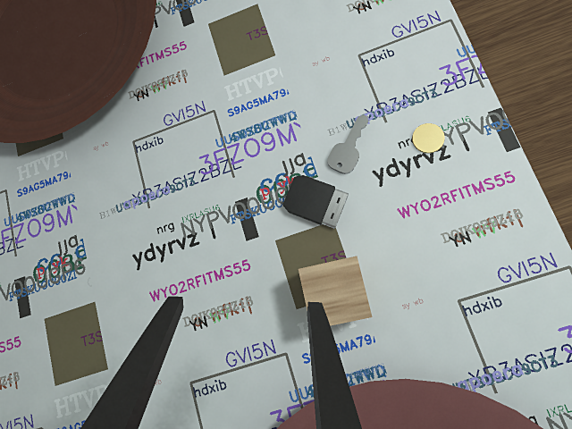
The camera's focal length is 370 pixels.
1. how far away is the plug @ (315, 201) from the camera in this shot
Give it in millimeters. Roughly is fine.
273 mm.
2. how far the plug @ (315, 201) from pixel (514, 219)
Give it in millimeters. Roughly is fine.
138 mm.
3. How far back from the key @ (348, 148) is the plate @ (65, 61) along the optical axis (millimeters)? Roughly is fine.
56 mm.
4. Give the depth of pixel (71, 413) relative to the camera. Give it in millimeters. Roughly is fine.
283 mm.
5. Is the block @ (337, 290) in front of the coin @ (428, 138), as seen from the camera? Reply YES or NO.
YES.
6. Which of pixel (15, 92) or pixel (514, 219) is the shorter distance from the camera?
Pixel (514, 219).
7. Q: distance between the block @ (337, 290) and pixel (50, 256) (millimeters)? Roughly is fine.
242 mm.
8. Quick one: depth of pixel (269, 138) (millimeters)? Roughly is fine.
296 mm.
